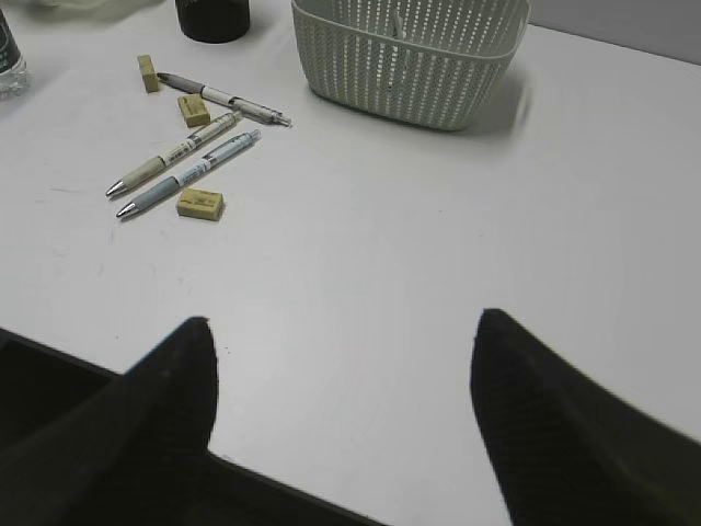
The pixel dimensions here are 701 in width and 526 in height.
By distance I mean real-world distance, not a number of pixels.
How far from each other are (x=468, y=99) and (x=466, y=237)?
13.0 centimetres

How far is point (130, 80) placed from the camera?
0.534 m

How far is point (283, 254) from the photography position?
415 millimetres

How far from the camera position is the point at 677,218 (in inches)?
18.28

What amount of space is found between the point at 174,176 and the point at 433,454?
0.954ft

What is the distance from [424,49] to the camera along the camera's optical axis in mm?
444

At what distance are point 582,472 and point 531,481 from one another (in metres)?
0.021

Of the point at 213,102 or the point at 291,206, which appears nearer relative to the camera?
the point at 291,206

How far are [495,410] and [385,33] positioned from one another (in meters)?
0.558

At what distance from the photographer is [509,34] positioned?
0.520 m

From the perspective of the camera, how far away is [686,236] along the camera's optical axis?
45.2 centimetres

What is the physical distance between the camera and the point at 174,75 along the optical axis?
1.737 ft

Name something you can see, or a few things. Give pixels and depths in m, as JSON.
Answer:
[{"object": "basket", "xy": [412, 49], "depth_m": 0.448}]

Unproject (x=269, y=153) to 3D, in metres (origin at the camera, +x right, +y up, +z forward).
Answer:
(-0.074, 0.079, 0.484)

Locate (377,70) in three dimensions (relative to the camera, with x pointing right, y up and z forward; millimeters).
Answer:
(22, 151, 476)

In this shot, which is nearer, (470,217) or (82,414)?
(82,414)

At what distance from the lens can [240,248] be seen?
1.365 ft

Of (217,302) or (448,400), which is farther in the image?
(217,302)
